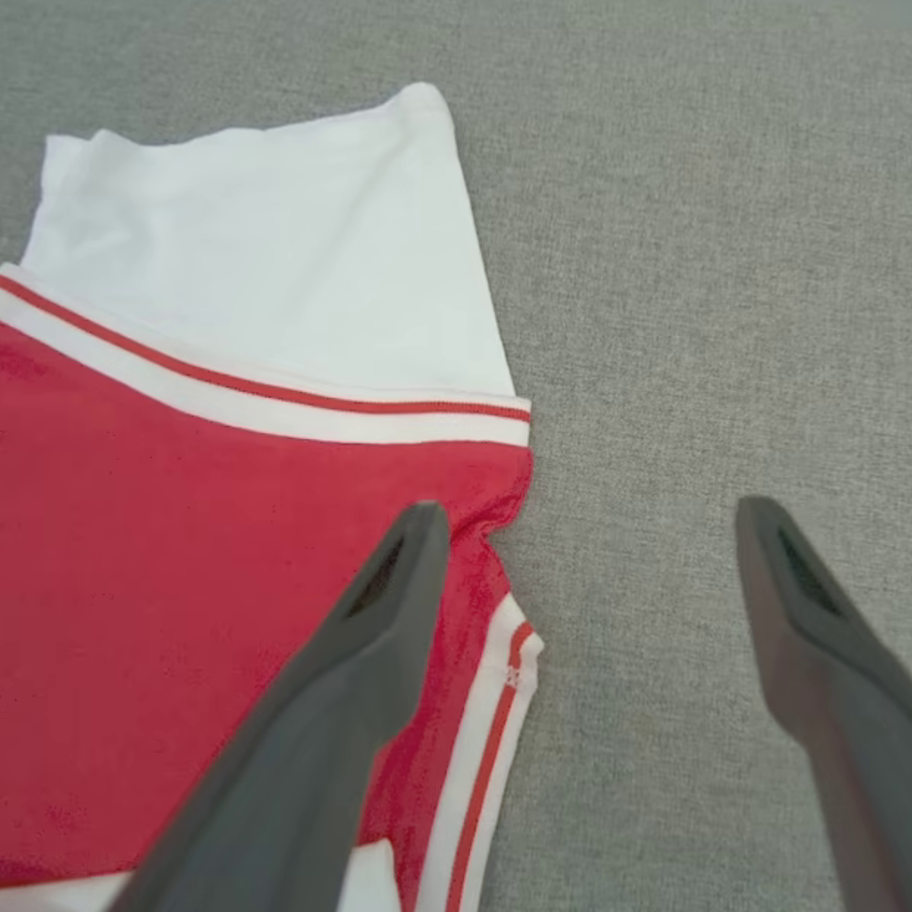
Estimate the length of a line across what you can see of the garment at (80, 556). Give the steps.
Actual span ≈ 21.7 cm
Opposite edges: (80, 142), (80, 877)
Apparent span = 877 − 142 = 735 px
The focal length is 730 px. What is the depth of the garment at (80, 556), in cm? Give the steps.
Distance from the camera = focal length × actual span / apparent span = 730 × 21.7 / 735 = 21.6 cm
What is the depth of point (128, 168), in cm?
23.2
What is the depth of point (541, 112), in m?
0.252
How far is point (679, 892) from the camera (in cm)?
18.5
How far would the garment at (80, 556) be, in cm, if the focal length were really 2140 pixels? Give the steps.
Distance from the camera = focal length × actual span / apparent span = 2140 × 21.7 / 735 = 63.2 cm
